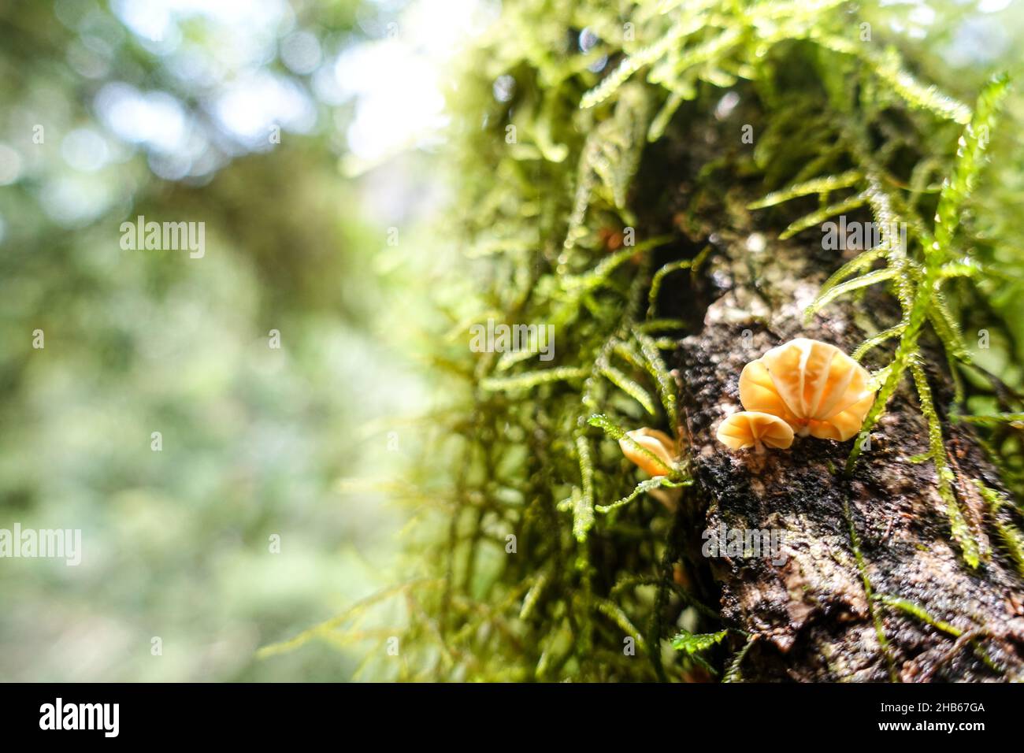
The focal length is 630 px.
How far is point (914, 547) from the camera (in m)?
0.062
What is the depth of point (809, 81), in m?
0.096
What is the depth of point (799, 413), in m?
0.067
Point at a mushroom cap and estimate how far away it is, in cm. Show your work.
Position in the image: (809, 388)
Edges: (743, 371), (870, 405)
Size in pixels = sqrt((870 - 743)^2 + (405 - 371)^2) = 131 px
Actual size: about 1.4 cm
Distance from the camera = focal length * actual size / size in pixels = 630 * 1.4 / 131 = 6.7 cm
